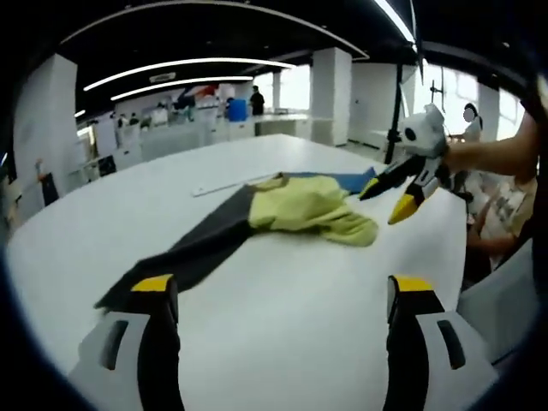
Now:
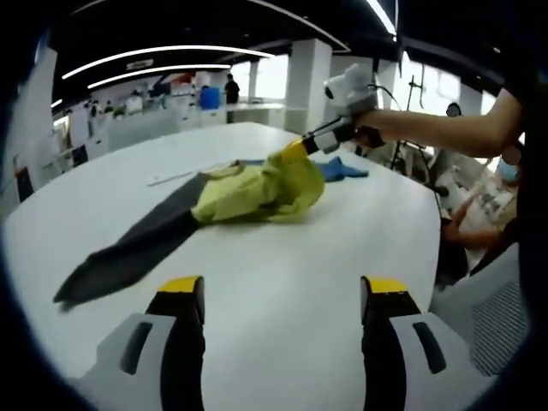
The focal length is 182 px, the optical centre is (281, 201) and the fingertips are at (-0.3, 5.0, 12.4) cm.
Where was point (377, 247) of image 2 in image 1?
[409, 252]
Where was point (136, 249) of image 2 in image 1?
[189, 256]
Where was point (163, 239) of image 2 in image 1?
[217, 247]
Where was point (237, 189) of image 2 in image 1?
[288, 200]
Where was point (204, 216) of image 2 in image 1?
[259, 225]
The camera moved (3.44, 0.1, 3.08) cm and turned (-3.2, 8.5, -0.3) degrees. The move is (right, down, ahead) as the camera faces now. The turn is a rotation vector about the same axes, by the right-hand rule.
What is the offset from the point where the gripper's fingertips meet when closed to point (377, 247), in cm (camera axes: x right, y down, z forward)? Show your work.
In image 1: (409, 252)
Lens distortion: too large to triangulate
Depth ≈ 26.5 cm
Right of the camera ≈ 15.8 cm
Down from the camera ≈ 7.6 cm
From the fingertips = (right, down, depth) - fingertips = (15.8, 7.6, 26.5) - (-0.3, 5.0, 12.4) = (16.1, 2.6, 14.1) cm
Between the fingers? no
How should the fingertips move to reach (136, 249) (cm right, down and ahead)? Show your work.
In image 1: (189, 256)
Lens distortion: too large to triangulate
Depth ≈ 19.5 cm
Right of the camera ≈ -21.1 cm
Down from the camera ≈ 7.1 cm
From the fingertips = (right, down, depth) - fingertips = (-21.1, 7.1, 19.5) - (-0.3, 5.0, 12.4) = (-20.8, 2.1, 7.1) cm
Between the fingers? no
